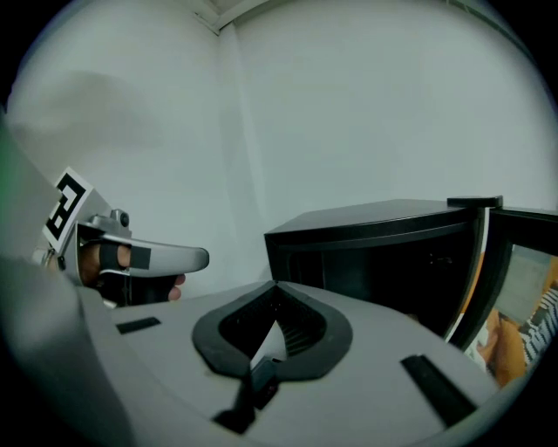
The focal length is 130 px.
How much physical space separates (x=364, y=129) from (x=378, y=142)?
7.3cm

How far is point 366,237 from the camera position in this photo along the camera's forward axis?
0.155 meters

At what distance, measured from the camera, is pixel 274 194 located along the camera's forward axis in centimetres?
56.5

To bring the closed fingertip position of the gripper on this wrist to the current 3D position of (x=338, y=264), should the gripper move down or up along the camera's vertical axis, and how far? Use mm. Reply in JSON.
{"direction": "down", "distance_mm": 125}

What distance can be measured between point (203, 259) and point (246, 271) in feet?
1.793

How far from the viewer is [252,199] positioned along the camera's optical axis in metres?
0.541

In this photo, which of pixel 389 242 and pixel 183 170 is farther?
pixel 183 170

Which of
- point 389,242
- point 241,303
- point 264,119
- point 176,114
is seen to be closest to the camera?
point 241,303

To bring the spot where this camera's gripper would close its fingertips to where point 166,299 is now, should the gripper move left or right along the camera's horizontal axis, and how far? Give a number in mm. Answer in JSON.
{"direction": "left", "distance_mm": 119}

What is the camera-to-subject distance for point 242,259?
0.609 metres

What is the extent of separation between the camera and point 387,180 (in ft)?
1.280

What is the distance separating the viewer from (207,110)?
48.1 centimetres

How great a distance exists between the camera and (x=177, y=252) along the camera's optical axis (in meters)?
0.098

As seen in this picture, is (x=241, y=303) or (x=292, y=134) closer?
(x=241, y=303)

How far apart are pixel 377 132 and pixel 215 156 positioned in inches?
26.67

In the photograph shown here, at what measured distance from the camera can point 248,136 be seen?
0.525 meters

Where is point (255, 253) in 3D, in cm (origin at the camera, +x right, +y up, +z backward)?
(-10.6, -15.7, -57.4)

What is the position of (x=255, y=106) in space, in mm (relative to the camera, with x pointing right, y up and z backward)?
(-120, 553, -525)

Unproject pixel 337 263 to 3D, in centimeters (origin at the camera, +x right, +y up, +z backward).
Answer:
(22.4, -17.1, -46.7)

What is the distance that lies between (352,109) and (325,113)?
4.26 inches

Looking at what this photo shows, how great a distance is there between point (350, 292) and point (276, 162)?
0.629 meters

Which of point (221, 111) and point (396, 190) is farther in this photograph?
point (221, 111)

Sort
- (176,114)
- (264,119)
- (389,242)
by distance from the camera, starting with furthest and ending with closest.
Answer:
(264,119) → (176,114) → (389,242)

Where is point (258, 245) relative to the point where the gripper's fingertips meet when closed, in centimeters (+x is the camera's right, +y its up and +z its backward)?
(-8.5, -6.5, -45.6)

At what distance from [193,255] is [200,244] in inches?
15.37

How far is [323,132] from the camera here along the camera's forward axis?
1.464 ft

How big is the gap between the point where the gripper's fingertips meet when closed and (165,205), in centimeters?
42.6
